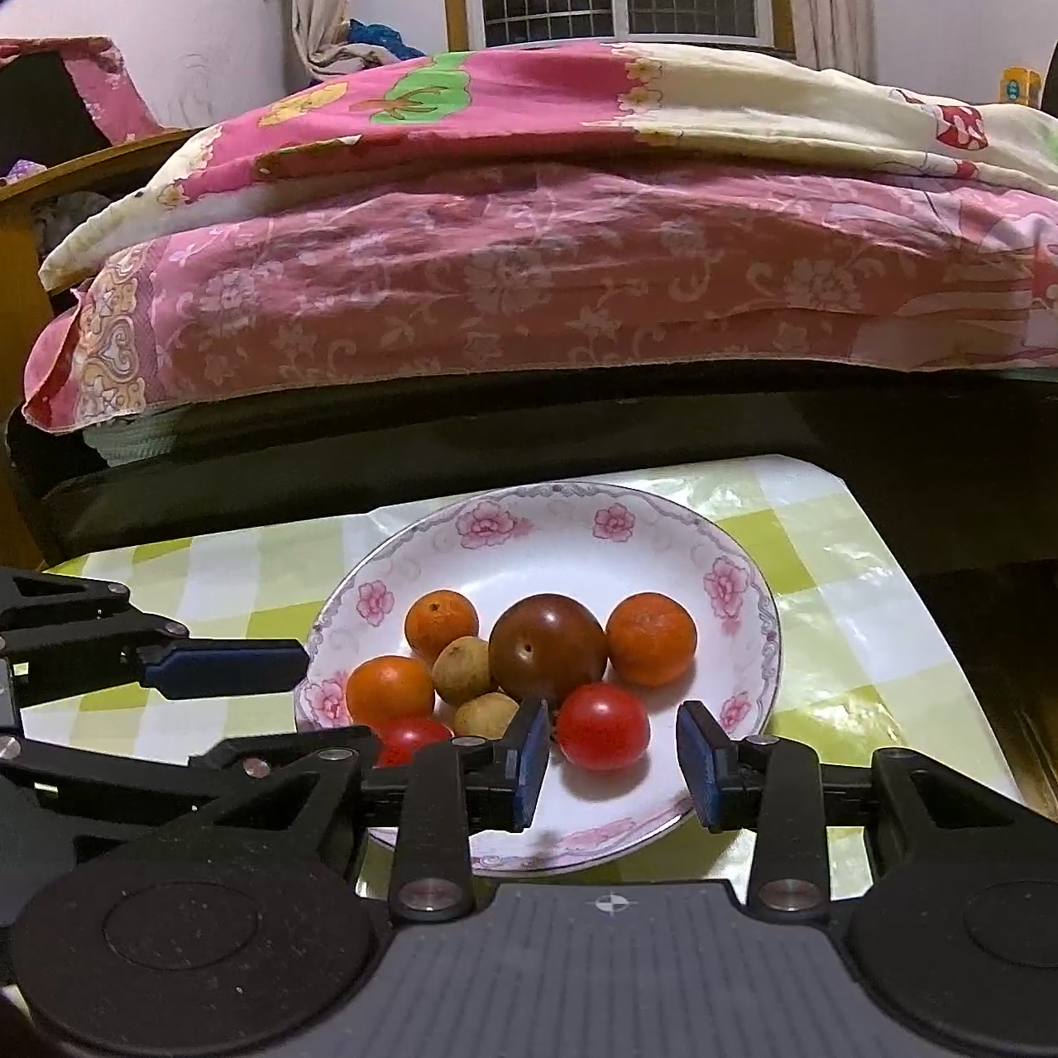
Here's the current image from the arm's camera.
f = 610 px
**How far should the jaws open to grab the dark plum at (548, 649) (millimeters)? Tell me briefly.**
About 42 mm across.

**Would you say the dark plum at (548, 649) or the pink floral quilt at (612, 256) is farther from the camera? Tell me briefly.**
Looks like the pink floral quilt.

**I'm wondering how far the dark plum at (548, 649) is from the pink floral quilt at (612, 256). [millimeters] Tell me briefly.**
About 195 mm.

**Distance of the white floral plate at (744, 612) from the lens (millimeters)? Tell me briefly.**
The white floral plate at (744, 612) sits about 225 mm away.

